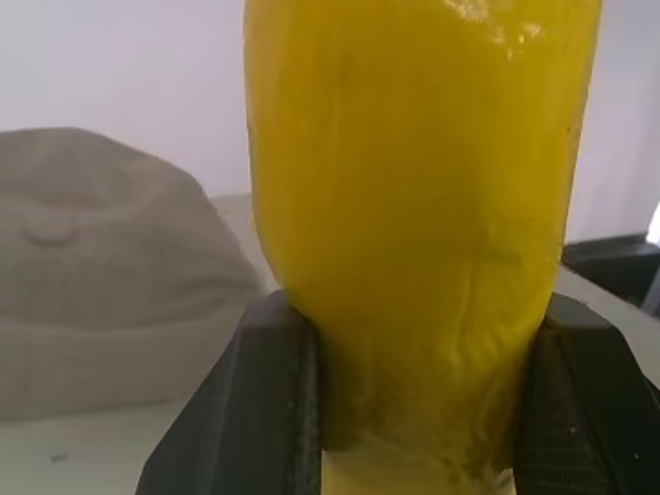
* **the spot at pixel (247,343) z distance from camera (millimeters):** 71
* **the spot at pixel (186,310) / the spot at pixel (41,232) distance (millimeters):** 100
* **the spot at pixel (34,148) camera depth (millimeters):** 530
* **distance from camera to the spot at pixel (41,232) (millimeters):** 448
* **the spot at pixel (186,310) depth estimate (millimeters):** 455
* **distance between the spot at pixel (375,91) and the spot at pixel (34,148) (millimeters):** 517
